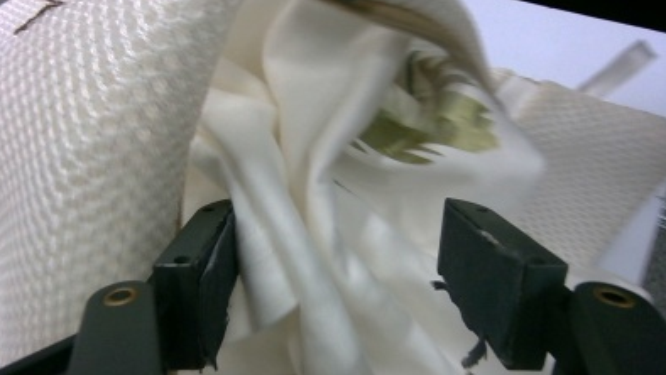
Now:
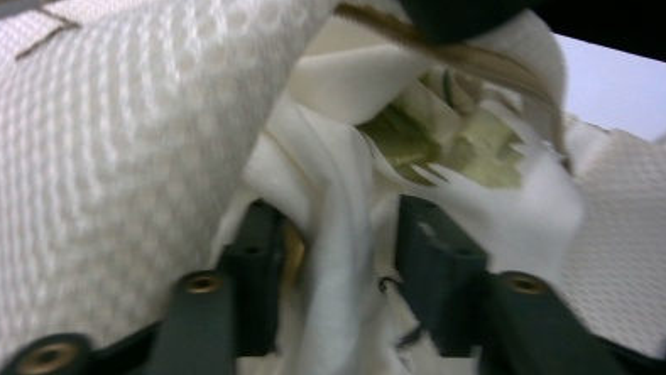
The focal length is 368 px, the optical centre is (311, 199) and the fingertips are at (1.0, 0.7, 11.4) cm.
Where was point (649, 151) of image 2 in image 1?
[571, 97]
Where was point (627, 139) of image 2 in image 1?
[554, 88]
